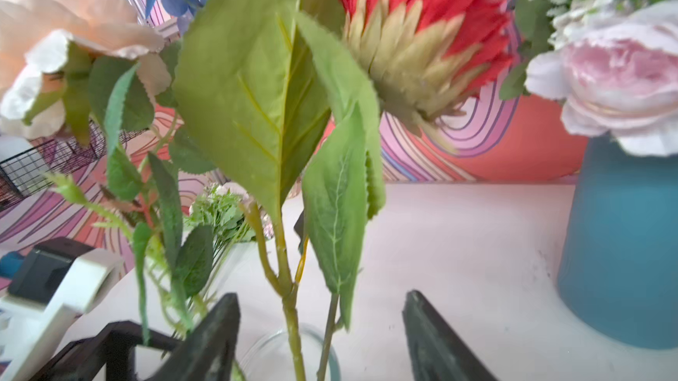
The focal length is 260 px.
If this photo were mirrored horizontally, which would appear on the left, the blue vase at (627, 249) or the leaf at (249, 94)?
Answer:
the blue vase
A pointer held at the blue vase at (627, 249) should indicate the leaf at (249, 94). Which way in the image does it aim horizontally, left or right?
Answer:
left
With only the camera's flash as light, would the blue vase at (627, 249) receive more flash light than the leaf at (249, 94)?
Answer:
no
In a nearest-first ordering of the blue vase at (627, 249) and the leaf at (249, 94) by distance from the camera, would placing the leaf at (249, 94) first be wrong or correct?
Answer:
correct
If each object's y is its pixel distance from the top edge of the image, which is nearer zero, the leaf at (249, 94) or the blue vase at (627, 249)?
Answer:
the leaf
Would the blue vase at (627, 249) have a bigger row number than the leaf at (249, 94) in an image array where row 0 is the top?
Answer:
yes
